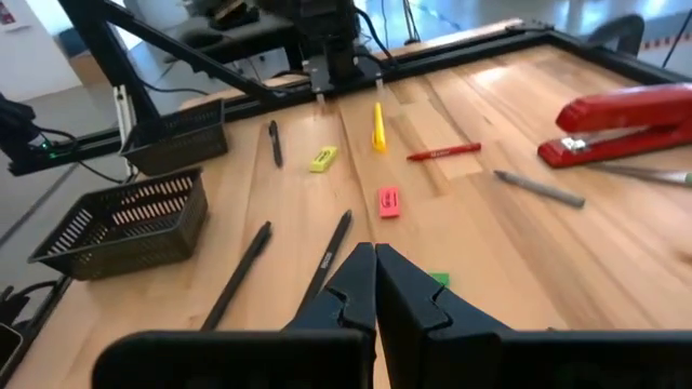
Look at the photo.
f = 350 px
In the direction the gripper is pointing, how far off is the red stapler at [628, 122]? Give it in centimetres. Roughly 24.3 centimetres.
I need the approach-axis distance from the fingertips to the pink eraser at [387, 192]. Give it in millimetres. Roughly 261 millimetres.
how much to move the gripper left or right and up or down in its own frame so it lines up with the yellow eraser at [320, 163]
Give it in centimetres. Left by 4.0 centimetres; down by 6.4 centimetres.
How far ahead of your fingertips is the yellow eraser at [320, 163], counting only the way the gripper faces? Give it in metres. Roughly 0.340 metres.
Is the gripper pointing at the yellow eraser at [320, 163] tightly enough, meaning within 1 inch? No.
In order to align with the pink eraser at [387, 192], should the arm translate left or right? Right.
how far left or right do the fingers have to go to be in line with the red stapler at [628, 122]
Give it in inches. Right by 10.4 inches.
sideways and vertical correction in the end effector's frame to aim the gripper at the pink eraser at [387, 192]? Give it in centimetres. Right by 3.7 centimetres; down by 7.5 centimetres.
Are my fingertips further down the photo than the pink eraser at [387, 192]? Yes.
